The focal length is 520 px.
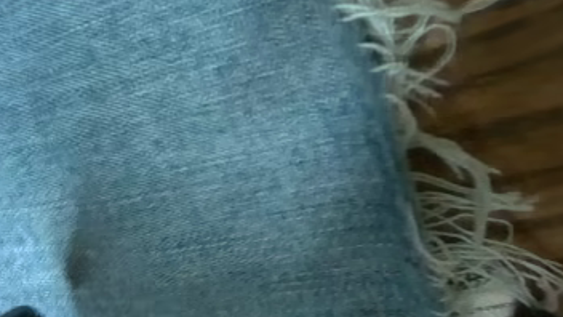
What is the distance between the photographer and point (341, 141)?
0.083 meters

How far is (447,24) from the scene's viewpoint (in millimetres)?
79

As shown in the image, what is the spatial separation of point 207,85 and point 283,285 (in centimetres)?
3.9

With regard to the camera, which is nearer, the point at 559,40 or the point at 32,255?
the point at 559,40

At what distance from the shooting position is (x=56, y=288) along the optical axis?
11.0cm

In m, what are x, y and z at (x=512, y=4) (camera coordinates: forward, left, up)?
(0.075, -0.034, 0.023)

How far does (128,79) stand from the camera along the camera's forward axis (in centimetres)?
8.9

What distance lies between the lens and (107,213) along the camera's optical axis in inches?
3.93

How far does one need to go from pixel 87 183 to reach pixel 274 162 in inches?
1.49

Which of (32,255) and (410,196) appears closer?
(410,196)

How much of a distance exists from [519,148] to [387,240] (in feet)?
0.085

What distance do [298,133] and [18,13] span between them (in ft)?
0.176

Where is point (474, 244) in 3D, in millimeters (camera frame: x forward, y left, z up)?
(91, -34, -15)

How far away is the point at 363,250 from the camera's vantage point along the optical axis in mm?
88

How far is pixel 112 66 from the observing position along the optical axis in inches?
3.48

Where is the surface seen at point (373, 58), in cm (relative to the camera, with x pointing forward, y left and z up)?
(7.9, -1.4, 1.5)

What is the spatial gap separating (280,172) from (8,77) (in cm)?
5.3

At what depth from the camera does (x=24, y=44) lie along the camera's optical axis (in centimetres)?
9.1

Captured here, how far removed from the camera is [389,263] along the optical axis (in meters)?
0.088

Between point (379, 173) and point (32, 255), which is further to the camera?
point (32, 255)
